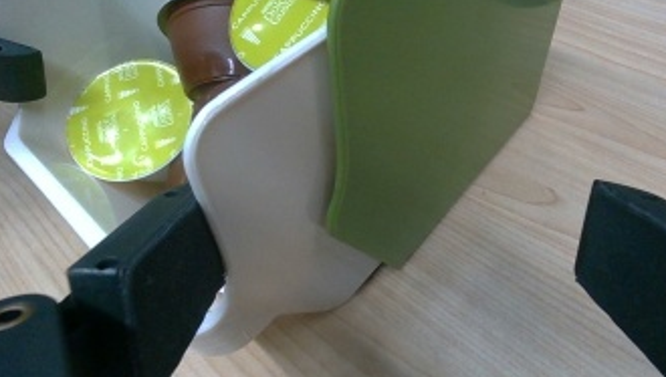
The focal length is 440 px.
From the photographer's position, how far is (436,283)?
17.4 centimetres

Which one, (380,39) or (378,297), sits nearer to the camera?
(380,39)

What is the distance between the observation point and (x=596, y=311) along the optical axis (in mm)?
158

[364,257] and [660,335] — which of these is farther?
[364,257]

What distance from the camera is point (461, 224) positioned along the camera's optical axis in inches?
7.46

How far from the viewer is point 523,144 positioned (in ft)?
0.70

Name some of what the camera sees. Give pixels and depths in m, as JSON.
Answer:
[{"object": "sleeve", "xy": [434, 71], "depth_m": 0.122}]

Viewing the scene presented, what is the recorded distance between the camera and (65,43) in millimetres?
178

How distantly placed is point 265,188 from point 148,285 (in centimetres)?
3.2

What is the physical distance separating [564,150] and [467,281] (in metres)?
0.09

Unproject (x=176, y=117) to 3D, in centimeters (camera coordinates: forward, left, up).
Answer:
(17.2, 6.0, 2.7)

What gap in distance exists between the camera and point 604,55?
0.25 metres

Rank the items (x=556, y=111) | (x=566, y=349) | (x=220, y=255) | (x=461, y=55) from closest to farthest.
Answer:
(x=220, y=255), (x=461, y=55), (x=566, y=349), (x=556, y=111)

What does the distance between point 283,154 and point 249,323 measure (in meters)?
0.06

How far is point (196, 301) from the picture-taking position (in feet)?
0.26

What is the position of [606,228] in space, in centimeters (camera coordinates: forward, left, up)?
(8.2, -5.3, -0.8)

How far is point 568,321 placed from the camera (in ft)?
0.52

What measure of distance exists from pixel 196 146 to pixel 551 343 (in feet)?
0.47
